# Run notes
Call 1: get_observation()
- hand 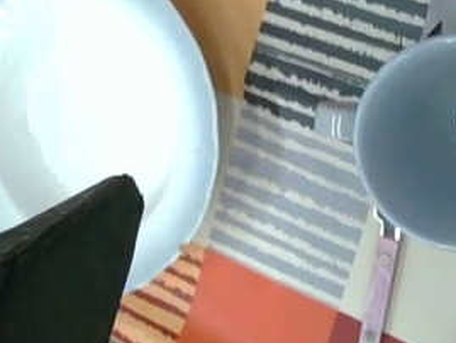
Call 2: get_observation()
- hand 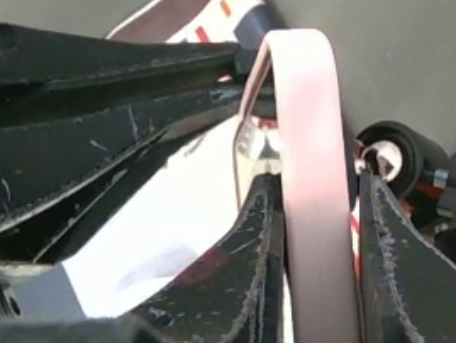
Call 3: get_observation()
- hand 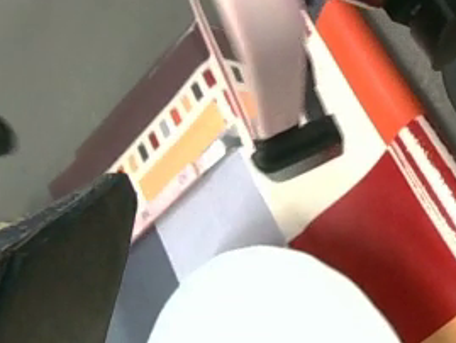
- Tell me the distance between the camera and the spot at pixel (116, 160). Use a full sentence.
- The estimated depth of the spot at pixel (116, 160) from the camera is 53.8 cm.
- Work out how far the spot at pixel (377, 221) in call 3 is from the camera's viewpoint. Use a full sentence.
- The distance between the lens and the spot at pixel (377, 221) in call 3 is 36.8 cm.
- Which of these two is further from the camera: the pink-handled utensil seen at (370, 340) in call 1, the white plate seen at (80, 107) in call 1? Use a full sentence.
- When the pink-handled utensil seen at (370, 340) in call 1 and the white plate seen at (80, 107) in call 1 are compared by camera distance, the farther is the white plate.
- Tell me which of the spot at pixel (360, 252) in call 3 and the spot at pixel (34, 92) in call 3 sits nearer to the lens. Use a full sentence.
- Weighing the spot at pixel (360, 252) in call 3 against the spot at pixel (34, 92) in call 3 for camera distance, the nearer is the spot at pixel (360, 252) in call 3.
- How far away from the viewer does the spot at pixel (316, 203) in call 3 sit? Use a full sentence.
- The spot at pixel (316, 203) in call 3 is at a depth of 40.1 cm.
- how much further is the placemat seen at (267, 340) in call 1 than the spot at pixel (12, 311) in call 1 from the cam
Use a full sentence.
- The placemat seen at (267, 340) in call 1 sits deeper in the scene than the spot at pixel (12, 311) in call 1, by 31.8 cm.
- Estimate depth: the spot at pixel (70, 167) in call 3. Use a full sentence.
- Judging by eye, the spot at pixel (70, 167) in call 3 is 58.0 cm from the camera.
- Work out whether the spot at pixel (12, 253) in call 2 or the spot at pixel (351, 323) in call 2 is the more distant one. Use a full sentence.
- Out of the spot at pixel (12, 253) in call 2 and the spot at pixel (351, 323) in call 2, the one further from the camera is the spot at pixel (12, 253) in call 2.
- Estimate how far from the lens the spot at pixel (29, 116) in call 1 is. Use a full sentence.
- The depth at the spot at pixel (29, 116) in call 1 is 46.7 cm.
